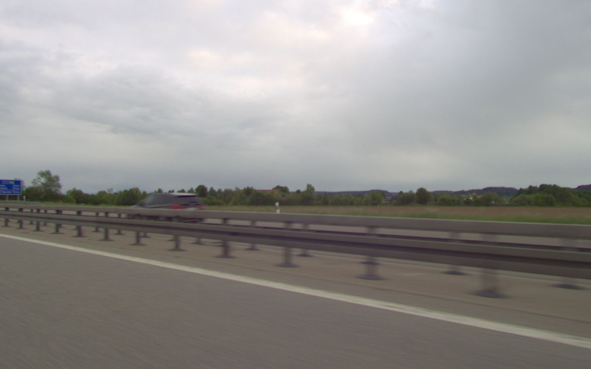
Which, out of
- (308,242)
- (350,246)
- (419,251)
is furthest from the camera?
(308,242)

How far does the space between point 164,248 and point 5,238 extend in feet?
22.5

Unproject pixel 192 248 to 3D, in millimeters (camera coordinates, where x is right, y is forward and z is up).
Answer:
(-2823, 12350, -1727)

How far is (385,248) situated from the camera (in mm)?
7201

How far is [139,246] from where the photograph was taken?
12.5m

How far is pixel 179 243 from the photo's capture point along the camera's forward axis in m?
14.3

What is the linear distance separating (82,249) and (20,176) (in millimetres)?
79438

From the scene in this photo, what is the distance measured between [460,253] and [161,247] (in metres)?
8.42

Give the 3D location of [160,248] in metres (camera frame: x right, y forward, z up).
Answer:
(-3.64, 12.06, -1.67)

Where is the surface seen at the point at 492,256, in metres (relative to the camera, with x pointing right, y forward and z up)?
(2.68, 6.06, -0.95)

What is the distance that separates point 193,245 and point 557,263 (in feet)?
33.9

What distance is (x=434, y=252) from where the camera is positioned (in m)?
6.64

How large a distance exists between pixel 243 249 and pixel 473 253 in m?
7.60

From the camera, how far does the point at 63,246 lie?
1231 cm

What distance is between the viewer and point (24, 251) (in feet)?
37.7

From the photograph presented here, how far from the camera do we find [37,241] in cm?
1370

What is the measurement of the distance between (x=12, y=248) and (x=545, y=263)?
1264 centimetres

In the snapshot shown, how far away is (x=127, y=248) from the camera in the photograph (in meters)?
11.8

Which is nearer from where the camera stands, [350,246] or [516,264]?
[516,264]

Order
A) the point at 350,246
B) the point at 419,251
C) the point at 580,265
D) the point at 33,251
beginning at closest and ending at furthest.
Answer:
the point at 580,265
the point at 419,251
the point at 350,246
the point at 33,251

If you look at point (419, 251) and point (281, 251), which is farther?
point (281, 251)

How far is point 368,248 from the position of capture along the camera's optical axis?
735 centimetres
